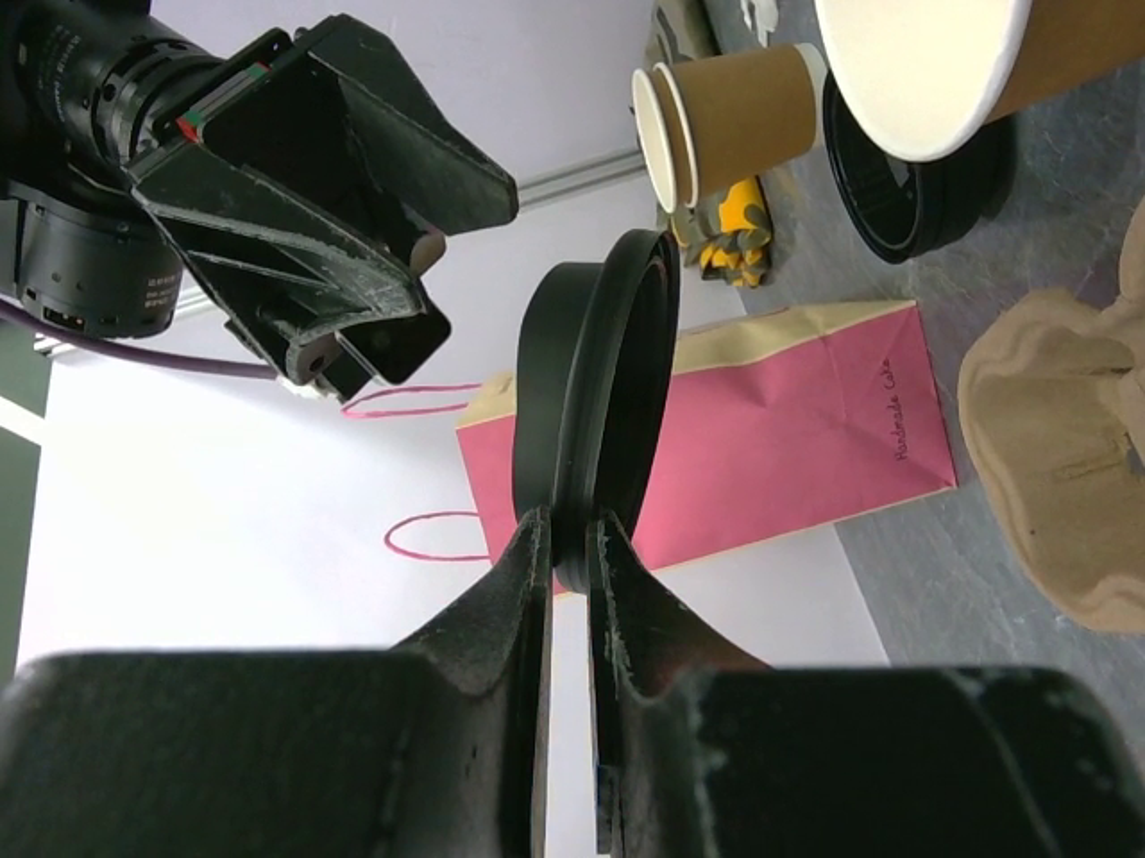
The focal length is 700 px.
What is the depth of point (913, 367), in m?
0.39
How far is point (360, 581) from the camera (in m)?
0.77
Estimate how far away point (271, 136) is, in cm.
20.5
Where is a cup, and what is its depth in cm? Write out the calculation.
Location: (729, 117)
Edges: (725, 56), (744, 178)
Span in pixels = √((744 − 725)² + (178 − 56)²) = 123 px
Physical span ≈ 7.0 cm
Depth = focal length × physical span / span in pixels = 700 × 7.0 / 123 = 39.8 cm
